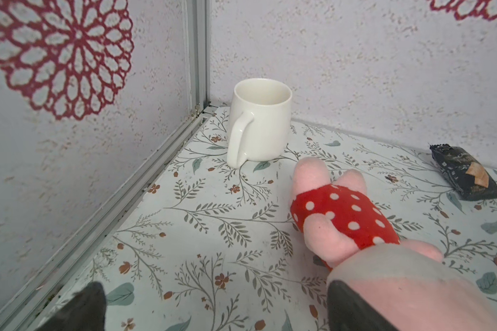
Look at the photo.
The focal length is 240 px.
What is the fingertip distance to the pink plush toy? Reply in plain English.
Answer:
About 146 millimetres from the pink plush toy.
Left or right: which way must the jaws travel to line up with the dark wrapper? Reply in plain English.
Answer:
Right.
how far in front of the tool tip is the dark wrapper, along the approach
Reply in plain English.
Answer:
200 millimetres ahead.
